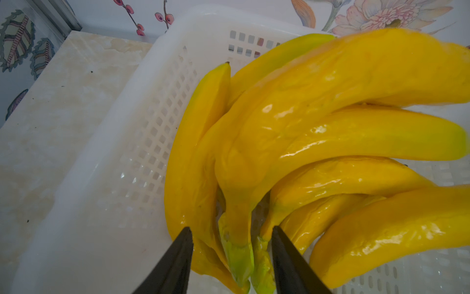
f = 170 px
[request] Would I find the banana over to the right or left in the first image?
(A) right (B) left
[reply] A
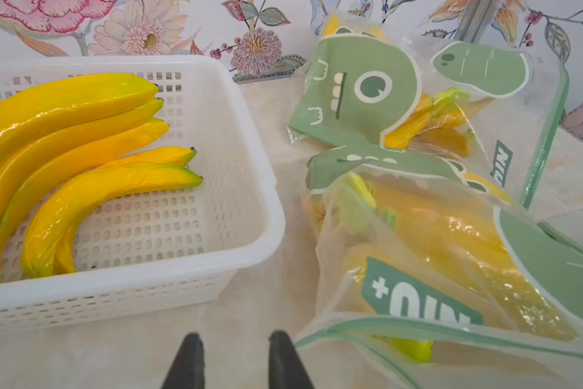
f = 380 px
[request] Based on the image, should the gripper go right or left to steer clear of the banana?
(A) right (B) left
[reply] A
